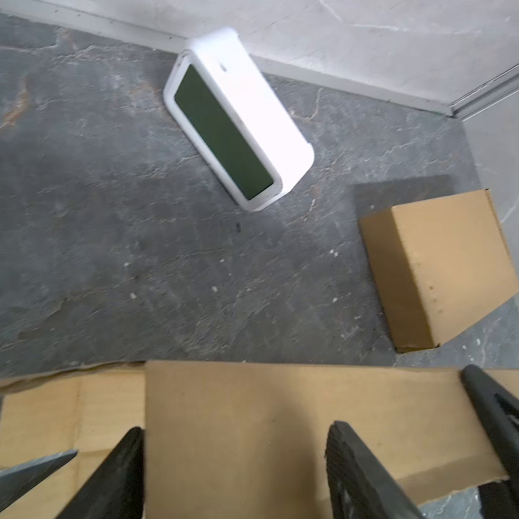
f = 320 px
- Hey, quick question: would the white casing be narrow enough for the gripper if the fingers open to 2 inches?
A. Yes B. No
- B. No
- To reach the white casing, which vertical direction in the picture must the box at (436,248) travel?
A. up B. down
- A. up
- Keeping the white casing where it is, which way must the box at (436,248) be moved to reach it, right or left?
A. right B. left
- B. left
